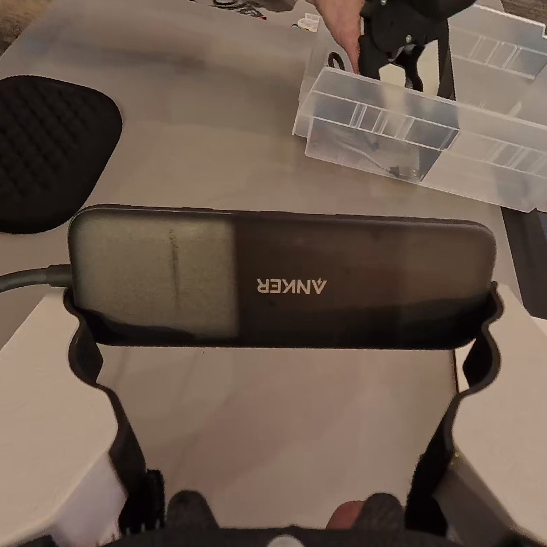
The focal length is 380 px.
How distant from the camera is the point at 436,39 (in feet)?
1.278

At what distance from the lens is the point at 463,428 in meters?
0.069

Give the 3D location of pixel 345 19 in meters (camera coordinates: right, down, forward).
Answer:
(0.073, -0.250, 0.396)

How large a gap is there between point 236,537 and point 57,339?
68 mm

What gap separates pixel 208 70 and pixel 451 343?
0.473 meters

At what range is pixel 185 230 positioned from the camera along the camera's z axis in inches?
4.01

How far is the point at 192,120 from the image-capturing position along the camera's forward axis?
0.428m

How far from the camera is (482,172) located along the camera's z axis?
0.389 metres

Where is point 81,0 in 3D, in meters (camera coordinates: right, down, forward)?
(-0.246, -0.346, 0.521)

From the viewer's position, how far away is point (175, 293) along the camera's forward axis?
105 mm

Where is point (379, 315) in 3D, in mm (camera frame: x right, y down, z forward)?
(31, 13, 108)

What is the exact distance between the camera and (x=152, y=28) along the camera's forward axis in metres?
0.512

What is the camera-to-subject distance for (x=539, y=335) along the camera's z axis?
3.68 inches

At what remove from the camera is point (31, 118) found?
0.369 m
